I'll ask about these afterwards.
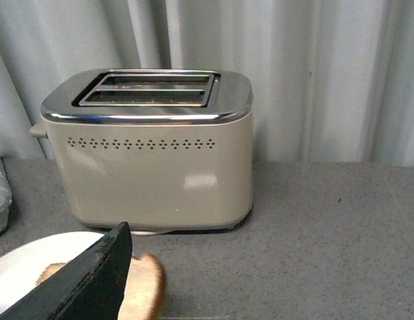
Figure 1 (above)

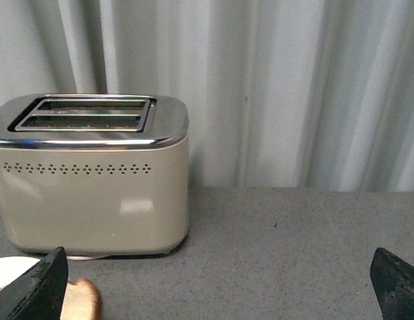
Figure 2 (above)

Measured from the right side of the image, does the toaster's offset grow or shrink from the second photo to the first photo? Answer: shrink
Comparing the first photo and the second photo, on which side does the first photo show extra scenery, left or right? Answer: left
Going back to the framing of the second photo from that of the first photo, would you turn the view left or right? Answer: right
